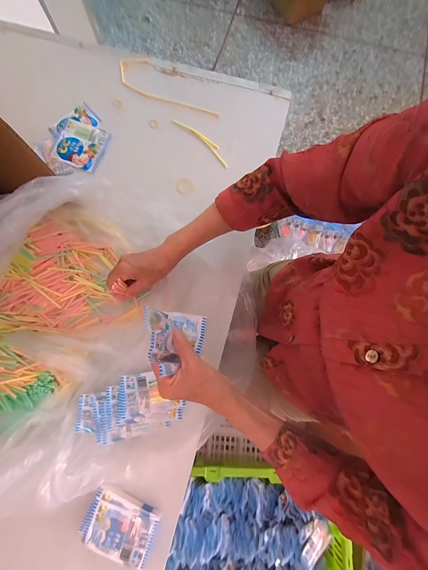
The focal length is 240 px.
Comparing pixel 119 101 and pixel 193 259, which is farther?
pixel 119 101

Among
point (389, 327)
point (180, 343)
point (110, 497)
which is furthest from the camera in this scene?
point (110, 497)

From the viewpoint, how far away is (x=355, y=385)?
0.279m

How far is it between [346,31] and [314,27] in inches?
10.36

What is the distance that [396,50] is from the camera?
1.652 meters

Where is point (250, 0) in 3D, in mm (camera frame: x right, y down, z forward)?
(266, -2079, 1773)

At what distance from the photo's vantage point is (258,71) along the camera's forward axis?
1.629 metres

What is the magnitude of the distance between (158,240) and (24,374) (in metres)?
0.308

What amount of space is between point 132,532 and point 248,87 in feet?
2.949

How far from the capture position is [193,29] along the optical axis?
161.0 cm

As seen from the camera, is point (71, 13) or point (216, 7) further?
point (216, 7)

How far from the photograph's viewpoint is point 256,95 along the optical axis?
0.591 m

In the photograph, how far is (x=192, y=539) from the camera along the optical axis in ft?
1.782

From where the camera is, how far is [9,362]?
1.244ft

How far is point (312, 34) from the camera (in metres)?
1.746

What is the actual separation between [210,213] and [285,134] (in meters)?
1.338

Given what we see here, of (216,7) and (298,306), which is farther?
(216,7)

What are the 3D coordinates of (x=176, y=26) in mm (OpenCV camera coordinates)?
(-247, -1695, 1588)

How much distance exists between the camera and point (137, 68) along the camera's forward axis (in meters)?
0.611

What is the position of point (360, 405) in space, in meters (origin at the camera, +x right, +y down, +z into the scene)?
(0.162, 0.134, 0.269)

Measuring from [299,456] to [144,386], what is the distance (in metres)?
0.244

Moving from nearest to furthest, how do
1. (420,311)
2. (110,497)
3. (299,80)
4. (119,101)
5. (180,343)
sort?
(420,311) → (180,343) → (110,497) → (119,101) → (299,80)

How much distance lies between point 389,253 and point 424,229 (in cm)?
4.4
